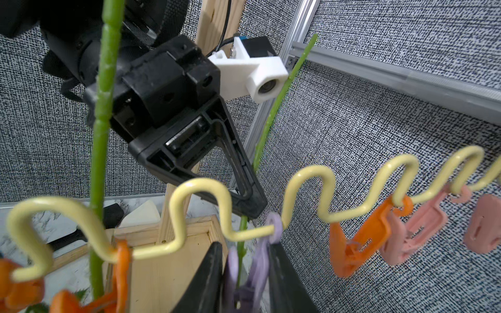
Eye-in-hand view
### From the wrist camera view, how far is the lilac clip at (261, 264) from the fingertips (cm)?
Around 1.3 centimeters to the lilac clip at (261, 264).

